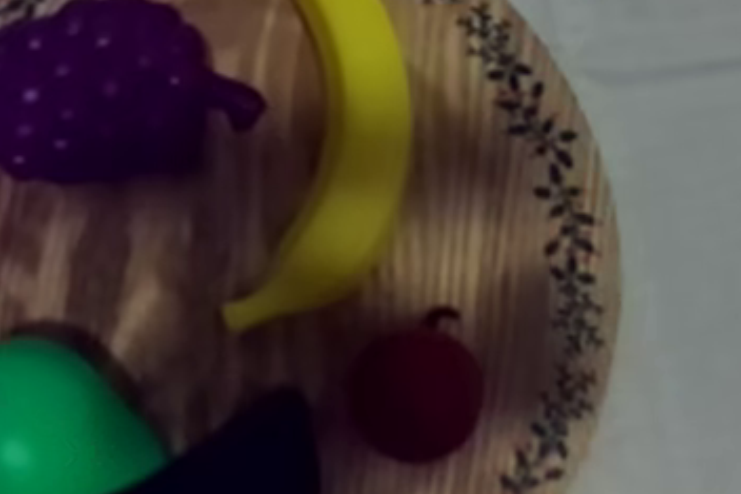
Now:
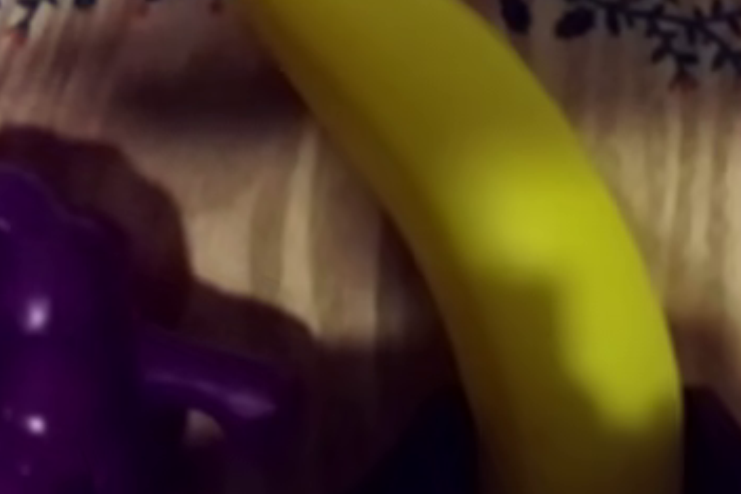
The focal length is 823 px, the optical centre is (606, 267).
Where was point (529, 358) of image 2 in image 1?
[355, 79]
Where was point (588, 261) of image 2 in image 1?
[379, 45]
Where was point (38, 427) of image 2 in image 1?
[174, 81]
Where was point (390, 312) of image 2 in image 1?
[298, 92]
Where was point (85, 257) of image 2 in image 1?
[193, 34]
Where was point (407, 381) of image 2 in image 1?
[303, 123]
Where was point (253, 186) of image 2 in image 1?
[244, 37]
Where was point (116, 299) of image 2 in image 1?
[201, 52]
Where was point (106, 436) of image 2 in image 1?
[194, 95]
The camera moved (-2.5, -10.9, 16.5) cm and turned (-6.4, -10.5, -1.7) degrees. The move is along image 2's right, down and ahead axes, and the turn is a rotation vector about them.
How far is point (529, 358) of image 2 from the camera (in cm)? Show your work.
In image 1: (355, 79)
Lens distortion: too large to triangulate
Depth ≈ 10.7 cm
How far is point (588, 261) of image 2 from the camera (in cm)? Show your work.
In image 1: (379, 45)
Lens distortion: too large to triangulate
Depth ≈ 10.7 cm
